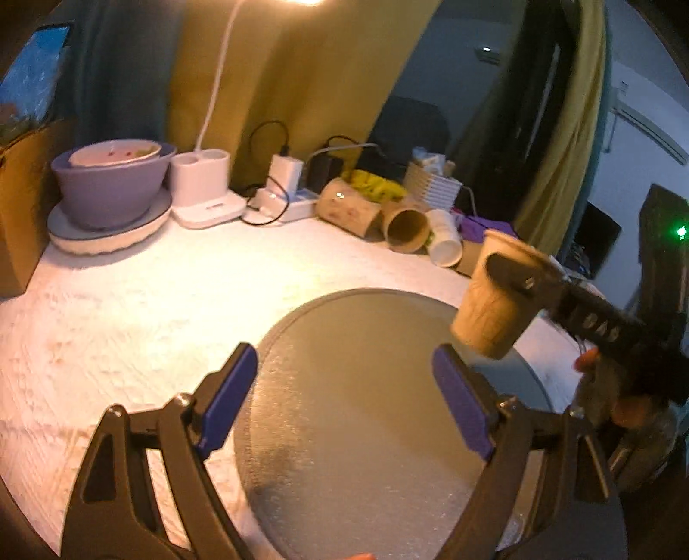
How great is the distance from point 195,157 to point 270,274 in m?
0.197

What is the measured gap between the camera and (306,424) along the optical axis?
144 mm

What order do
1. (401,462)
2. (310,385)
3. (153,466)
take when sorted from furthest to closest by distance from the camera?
(310,385) > (401,462) > (153,466)

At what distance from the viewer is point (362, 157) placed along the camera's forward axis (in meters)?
0.492

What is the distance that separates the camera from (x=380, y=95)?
0.378 m

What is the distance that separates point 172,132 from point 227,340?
0.958 feet

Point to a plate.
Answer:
[107,241]

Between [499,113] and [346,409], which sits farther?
[499,113]

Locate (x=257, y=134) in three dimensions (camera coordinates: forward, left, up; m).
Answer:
(0.337, 0.125, 0.214)

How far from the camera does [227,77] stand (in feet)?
0.787

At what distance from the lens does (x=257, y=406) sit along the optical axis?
0.144 metres

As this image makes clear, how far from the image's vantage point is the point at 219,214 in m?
0.300

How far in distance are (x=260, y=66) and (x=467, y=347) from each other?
42.6 centimetres

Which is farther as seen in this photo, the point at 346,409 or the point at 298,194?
the point at 298,194

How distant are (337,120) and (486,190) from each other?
2.978 ft

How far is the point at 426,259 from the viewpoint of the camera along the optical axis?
1.317 feet

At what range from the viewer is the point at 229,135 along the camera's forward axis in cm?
30.7

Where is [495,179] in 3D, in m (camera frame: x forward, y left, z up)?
(0.957, -0.674, 0.431)
